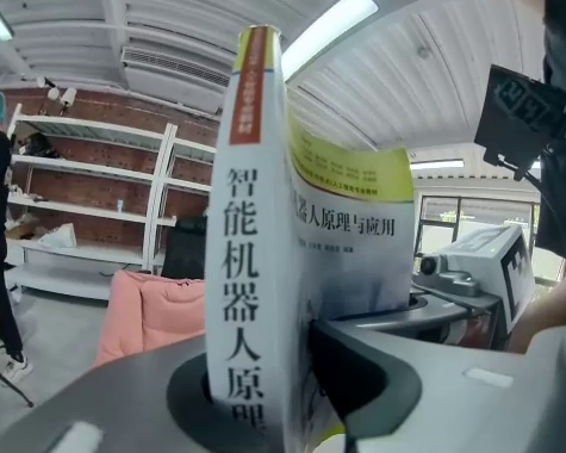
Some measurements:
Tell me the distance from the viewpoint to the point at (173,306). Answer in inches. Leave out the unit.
26.7

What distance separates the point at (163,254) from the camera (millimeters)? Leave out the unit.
1942

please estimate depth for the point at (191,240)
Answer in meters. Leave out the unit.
1.535

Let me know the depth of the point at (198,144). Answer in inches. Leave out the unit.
68.6

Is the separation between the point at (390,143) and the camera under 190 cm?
Nope

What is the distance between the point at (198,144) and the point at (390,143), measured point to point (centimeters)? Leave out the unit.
288.7

